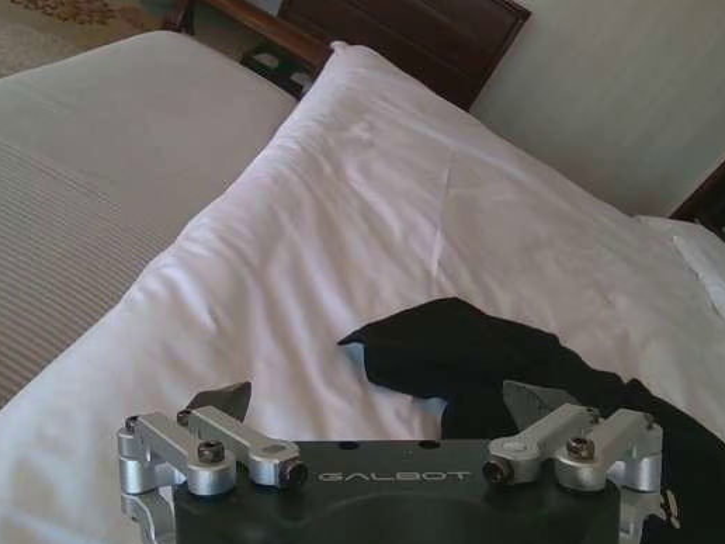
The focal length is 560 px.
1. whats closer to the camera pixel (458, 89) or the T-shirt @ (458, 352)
the T-shirt @ (458, 352)
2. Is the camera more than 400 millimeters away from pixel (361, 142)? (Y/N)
Y
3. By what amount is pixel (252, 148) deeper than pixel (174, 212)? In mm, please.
303 millimeters
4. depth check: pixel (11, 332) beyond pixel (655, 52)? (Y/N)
N
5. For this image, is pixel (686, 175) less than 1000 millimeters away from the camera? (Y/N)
N
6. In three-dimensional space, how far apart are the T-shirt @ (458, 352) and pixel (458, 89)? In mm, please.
2597 millimeters
